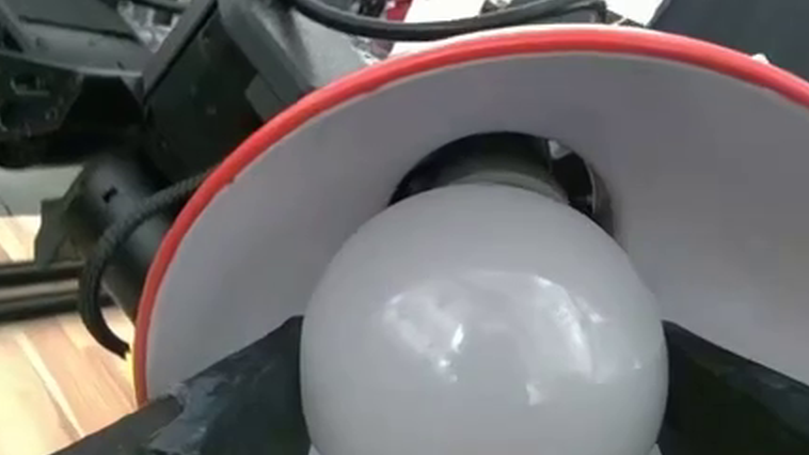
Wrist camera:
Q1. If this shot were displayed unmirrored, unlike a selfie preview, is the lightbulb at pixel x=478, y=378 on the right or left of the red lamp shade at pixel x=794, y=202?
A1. left

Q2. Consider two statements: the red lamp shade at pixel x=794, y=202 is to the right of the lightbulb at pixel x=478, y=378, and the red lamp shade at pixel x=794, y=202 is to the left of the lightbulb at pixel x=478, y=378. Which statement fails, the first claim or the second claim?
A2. the second claim

